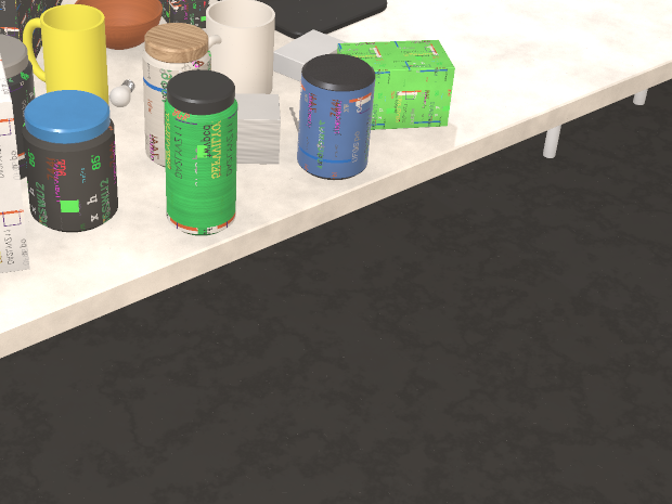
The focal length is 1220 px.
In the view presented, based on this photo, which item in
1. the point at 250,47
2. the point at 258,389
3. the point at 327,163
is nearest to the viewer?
the point at 327,163

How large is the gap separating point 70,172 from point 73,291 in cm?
10.9

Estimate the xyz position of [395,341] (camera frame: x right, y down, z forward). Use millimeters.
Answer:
(107, 164, 2212)

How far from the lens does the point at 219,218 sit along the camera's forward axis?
1142mm

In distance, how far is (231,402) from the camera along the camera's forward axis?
6.749ft

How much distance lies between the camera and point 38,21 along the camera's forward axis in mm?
1287

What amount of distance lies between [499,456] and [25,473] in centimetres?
75.8

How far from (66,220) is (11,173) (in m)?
0.11

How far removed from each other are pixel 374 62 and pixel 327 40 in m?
0.16

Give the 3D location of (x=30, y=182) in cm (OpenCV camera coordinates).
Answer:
(-28.2, -6.4, 112.5)

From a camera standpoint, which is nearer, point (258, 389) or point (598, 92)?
point (598, 92)

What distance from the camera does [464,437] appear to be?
202.5cm

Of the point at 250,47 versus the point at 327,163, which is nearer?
the point at 327,163

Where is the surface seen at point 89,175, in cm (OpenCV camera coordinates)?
(-22.5, -7.0, 110.8)

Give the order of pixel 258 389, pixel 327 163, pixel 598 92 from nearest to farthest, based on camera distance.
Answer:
pixel 327 163, pixel 598 92, pixel 258 389

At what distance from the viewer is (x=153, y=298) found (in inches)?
89.31

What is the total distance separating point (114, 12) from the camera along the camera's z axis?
1.49 meters

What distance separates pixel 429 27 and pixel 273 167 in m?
0.40

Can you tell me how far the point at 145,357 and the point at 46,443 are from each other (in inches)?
10.10

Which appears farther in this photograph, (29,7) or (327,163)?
(29,7)

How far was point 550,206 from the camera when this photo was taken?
2606 millimetres

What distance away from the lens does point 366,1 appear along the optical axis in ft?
5.17

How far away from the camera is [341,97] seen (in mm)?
1185
